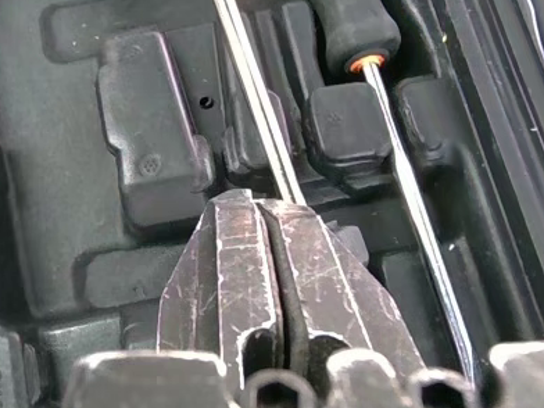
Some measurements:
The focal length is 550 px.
Of the two, the shaft @ (236, 53) and the surface at (260, 365), which is closest to the camera?
a) the shaft @ (236, 53)
b) the surface at (260, 365)
Answer: b) the surface at (260, 365)
Give the depth of the surface at (455, 78) relative to the camera.
a) 67 mm
b) 137 mm
Answer: b) 137 mm
how about the surface at (147, 38), is it farther than 200 mm from the camera
a) Yes
b) No
Answer: b) No
distance from the surface at (260, 365) to the shaft @ (236, 53)?
a) 183 mm
b) 377 mm
c) 89 mm
Answer: c) 89 mm
I need the actual distance from the surface at (455, 78) to the surface at (7, 278), not the on-screen one.
a) 51 mm
b) 78 mm
c) 118 mm
Answer: c) 118 mm
